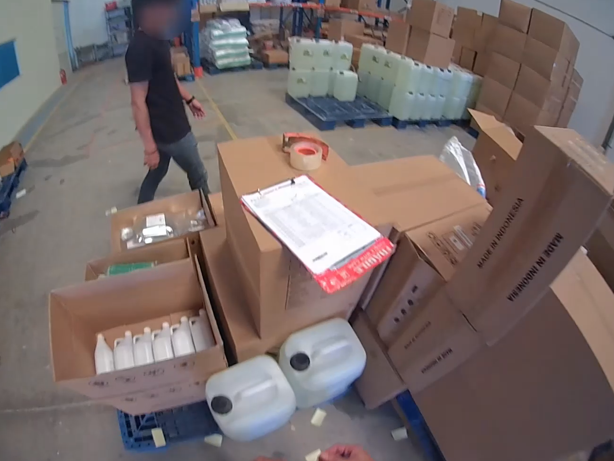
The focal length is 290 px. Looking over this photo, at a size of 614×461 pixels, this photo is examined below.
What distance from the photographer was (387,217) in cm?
83.8

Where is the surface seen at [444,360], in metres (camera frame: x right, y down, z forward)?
(0.441, 0.401, 0.777)

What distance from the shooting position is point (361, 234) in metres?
0.69

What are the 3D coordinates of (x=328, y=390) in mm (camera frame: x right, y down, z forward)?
(87, 581, 952)

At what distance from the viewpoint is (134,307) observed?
958 millimetres

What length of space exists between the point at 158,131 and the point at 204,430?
150.7 cm

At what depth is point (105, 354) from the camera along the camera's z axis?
85.8 cm

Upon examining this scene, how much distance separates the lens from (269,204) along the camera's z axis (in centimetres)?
74.4

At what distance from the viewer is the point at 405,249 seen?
33.97 inches

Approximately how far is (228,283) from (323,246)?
1.985 ft

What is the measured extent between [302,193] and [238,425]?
75.8 centimetres

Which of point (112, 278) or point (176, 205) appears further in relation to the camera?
point (176, 205)

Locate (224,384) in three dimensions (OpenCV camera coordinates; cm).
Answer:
(-26.6, 51.0, 83.8)

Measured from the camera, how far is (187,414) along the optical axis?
1098mm

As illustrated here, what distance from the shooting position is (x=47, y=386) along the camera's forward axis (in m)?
1.13

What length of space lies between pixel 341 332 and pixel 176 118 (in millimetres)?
1264

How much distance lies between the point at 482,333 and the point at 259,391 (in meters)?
0.68

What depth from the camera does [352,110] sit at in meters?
4.09

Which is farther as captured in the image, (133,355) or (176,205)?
(176,205)

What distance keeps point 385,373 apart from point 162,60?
6.238 feet
